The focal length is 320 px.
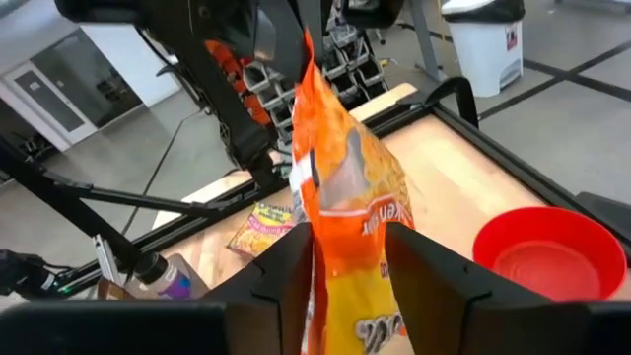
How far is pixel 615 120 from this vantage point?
1.480 meters

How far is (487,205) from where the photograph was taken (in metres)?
0.423

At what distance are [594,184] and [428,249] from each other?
5.377 ft

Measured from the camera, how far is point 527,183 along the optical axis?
1.337ft

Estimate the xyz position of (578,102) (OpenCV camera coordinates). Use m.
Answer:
(1.386, -0.413, 1.674)

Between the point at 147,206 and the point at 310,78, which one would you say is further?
the point at 147,206

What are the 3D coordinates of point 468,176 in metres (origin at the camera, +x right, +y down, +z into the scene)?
(0.227, -0.006, 0.476)

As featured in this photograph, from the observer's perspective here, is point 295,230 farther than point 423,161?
No

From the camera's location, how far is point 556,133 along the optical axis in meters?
1.579

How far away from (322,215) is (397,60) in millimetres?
3199

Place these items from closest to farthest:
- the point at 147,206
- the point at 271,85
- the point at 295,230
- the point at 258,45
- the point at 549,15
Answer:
the point at 295,230 → the point at 258,45 → the point at 147,206 → the point at 271,85 → the point at 549,15

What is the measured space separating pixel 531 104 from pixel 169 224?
6.528 ft

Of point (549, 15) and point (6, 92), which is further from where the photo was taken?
point (6, 92)

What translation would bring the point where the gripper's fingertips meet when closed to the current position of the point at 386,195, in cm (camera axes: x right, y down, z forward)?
(1.4, -1.3, 0.5)

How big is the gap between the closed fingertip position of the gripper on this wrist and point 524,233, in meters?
0.334

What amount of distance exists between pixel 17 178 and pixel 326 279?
71.3 centimetres

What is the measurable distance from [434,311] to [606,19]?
299.7 centimetres

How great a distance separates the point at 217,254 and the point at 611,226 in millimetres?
581

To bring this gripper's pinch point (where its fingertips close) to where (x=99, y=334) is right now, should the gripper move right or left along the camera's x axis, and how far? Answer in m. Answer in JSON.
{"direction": "left", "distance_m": 0.035}

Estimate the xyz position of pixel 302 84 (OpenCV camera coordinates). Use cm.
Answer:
(-0.6, -3.6, 11.9)

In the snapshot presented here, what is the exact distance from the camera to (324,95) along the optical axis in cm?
11.0

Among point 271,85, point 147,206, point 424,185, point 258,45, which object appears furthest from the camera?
point 271,85

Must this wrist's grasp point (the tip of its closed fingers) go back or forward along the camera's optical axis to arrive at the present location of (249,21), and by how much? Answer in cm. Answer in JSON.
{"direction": "forward", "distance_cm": 4.4}

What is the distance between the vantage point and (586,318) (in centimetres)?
3.5

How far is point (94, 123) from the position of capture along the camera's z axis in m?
4.860

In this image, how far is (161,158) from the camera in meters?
3.671

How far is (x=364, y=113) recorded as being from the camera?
747 millimetres
